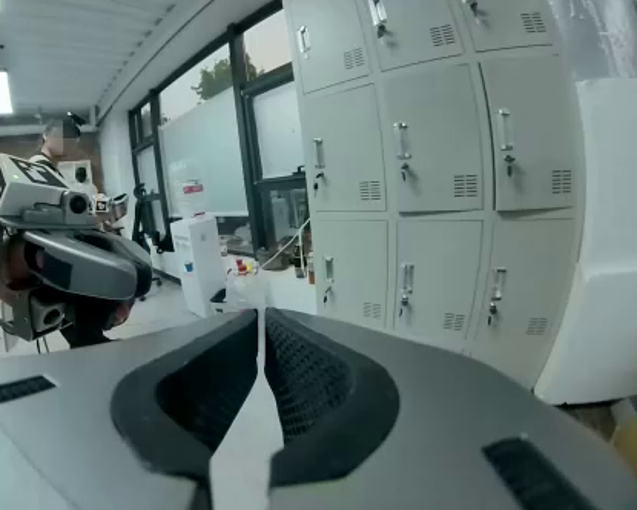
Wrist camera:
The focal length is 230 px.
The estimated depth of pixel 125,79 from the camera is 172.5 cm.
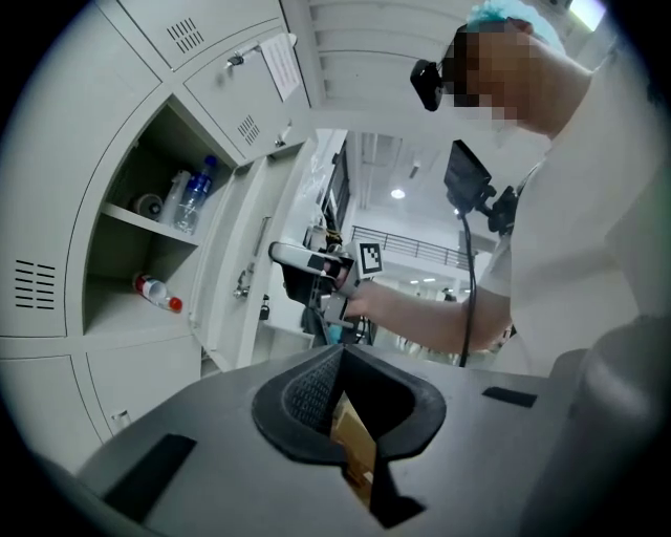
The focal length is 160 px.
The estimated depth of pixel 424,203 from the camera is 529.9 cm.
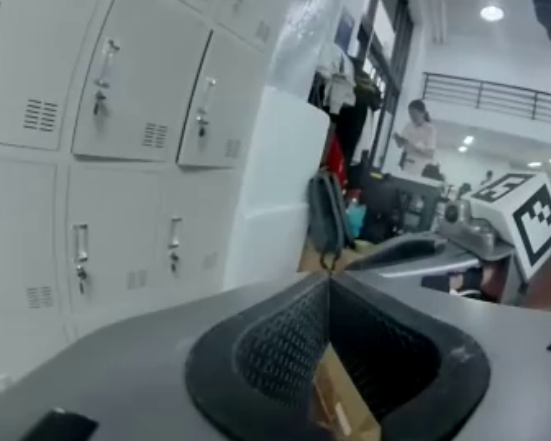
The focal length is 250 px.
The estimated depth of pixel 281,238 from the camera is 124.3 cm.
